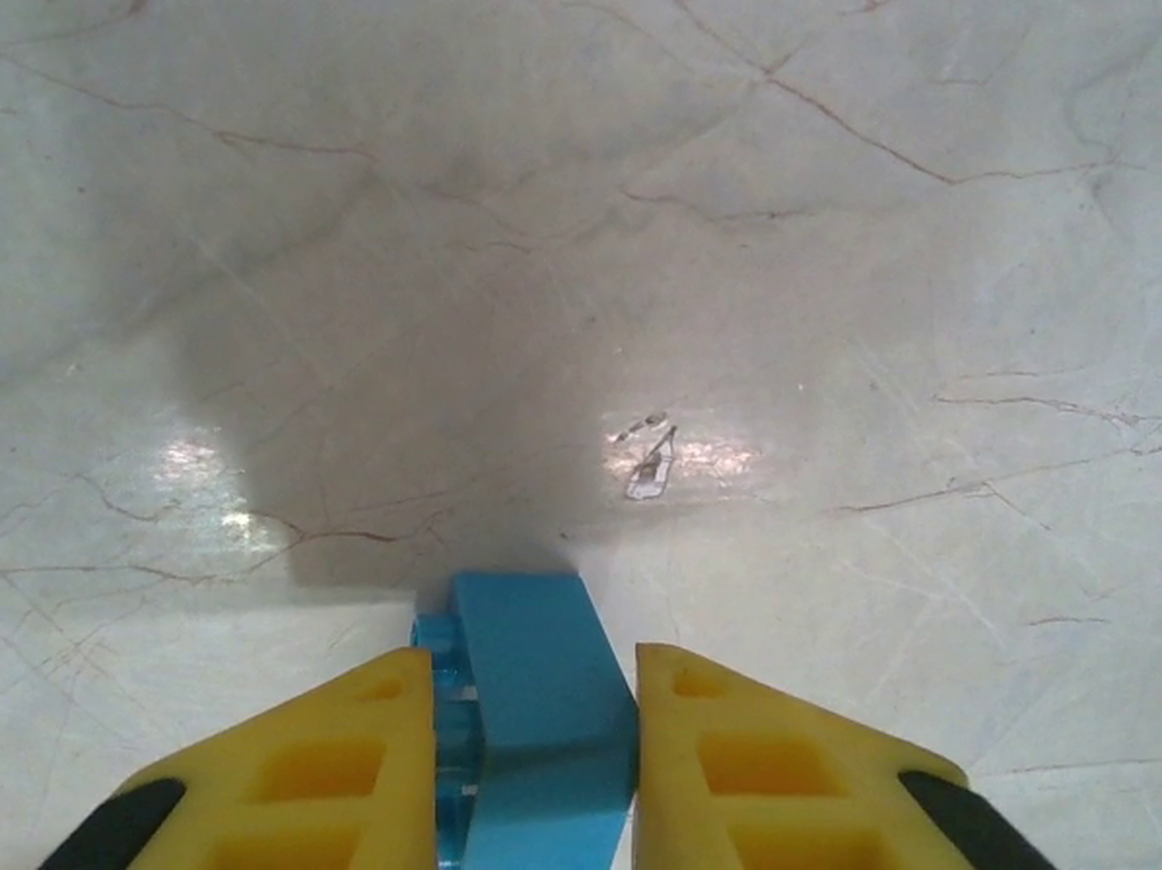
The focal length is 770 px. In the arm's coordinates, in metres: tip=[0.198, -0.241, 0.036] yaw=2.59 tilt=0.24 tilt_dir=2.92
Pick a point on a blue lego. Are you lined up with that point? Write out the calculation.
Blue lego: pixel (537, 715)
Going straight down, the gripper lands at: (535, 694)
Gap right in the image ≈ -0.002 m
Gap up in the image ≈ 0.005 m (as if seen from straight overhead; perspective puts the point's pixel below the landing spot)
Image right, in the arm's axes = (cos(yaw), sin(yaw)) = (cos(2.59), sin(2.59)) = (-0.852, 0.524)
Image up, in the arm's axes = (-sin(yaw), cos(yaw)) = (-0.524, -0.852)
Move = gap right × image right + gap up × image up = -0.002 × (-0.852, 0.524) + 0.005 × (-0.524, -0.852) = (-0.001, -0.005) m
New position = tip + move = (0.198, -0.241) + (-0.001, -0.005) = (0.197, -0.246) m
Length of the move = √((-0.001)² + (-0.005)²) = 0.005 m
Lined up (within 0.02 m)? 0.005 < 0.02, so yes
